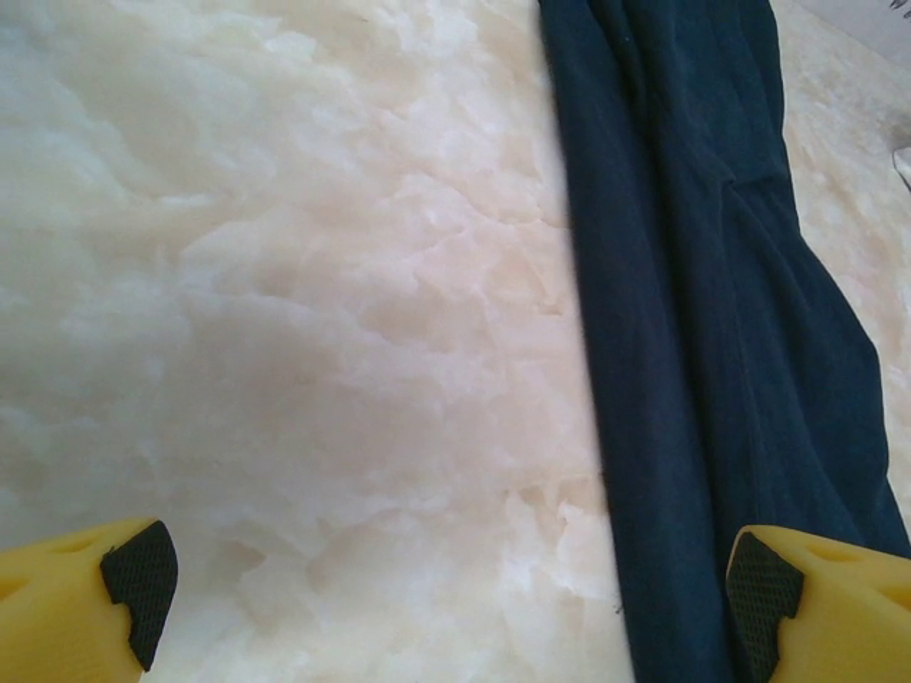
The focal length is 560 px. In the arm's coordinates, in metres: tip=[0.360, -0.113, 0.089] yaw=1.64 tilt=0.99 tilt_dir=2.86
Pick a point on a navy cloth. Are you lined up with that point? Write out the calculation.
Navy cloth: at (735, 366)
Spot straight below the gripper: (319, 573)
Error right in the image ≈ 0.168 m
Error up in the image ≈ 0.089 m
Image right, in the arm's axes = (cos(yaw), sin(yaw)) = (cos(1.64), sin(1.64)) = (-0.069, 0.998)
Image up, in the arm's axes = (-sin(yaw), cos(yaw)) = (-0.998, -0.069)
Move = error right · image right + error up · image up = 0.168 · (-0.069, 0.998) + 0.089 · (-0.998, -0.069) = (-0.100, 0.162) m
New position = tip + move = (0.360, -0.113) + (-0.100, 0.162) = (0.260, 0.049) m
Distance to move = √((-0.100)² + 0.162²) = 0.190 m
Lined up (within 0.02 m)? 0.190 ≥ 0.02, so no
